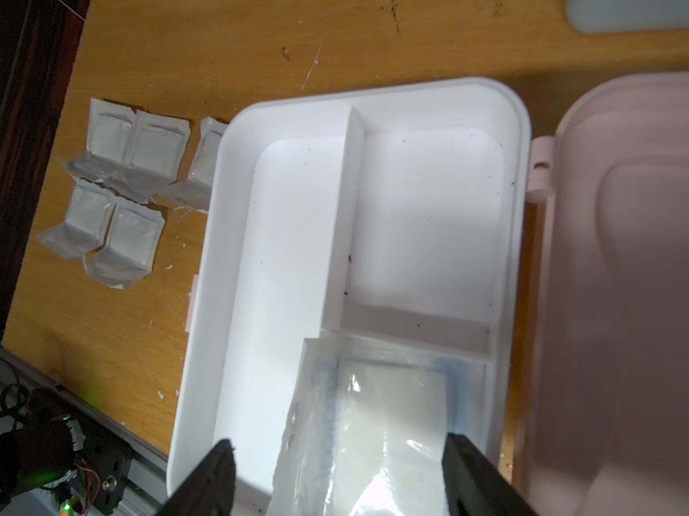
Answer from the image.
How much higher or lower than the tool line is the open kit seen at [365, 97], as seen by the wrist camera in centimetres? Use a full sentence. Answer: In the gripper's frame, the open kit seen at [365, 97] sits relative to its pointing line, up or down, at 9.2 cm up.
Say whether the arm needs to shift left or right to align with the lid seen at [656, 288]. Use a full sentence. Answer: The lid seen at [656, 288] lies to the gripper's right.
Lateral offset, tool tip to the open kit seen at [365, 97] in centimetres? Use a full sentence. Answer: The lateral offset of the open kit seen at [365, 97] from the gripper fingertips is 1.3 cm to the right.
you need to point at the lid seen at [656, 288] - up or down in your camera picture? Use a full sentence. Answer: For pointing at the lid seen at [656, 288], the required shift in the wrist image is up.
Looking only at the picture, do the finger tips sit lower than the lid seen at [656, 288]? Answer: Yes.
